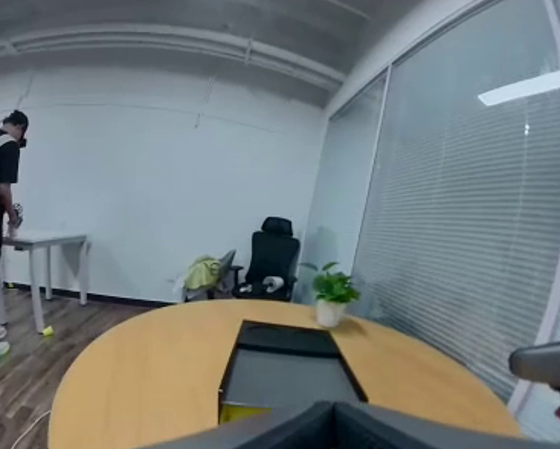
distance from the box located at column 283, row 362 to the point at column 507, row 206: 31.4 in
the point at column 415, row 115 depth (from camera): 43.9 in
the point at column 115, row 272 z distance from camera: 94.0 in
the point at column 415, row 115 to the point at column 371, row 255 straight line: 32.3 in
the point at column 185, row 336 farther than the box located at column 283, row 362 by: 6.5 in
